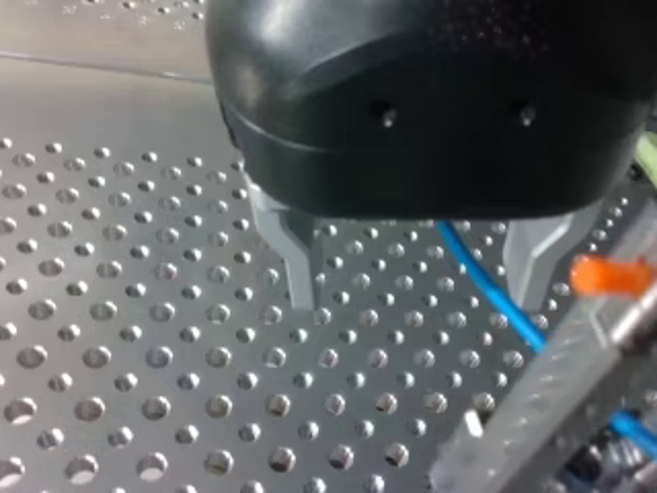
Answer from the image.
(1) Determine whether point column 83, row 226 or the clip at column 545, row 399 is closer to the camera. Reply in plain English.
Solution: The clip at column 545, row 399 is in front.
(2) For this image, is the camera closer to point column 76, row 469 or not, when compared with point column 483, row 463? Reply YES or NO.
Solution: NO
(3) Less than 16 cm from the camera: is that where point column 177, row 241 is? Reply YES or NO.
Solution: NO
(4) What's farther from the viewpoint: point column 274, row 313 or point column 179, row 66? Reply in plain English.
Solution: Point column 179, row 66 is deeper.
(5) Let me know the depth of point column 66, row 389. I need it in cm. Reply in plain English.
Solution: 21.1 cm from the camera.
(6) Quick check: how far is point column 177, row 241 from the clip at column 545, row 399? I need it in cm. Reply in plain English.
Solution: Approximately 21.5 cm.
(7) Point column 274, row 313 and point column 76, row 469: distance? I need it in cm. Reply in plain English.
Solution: Looks like 8.8 cm.
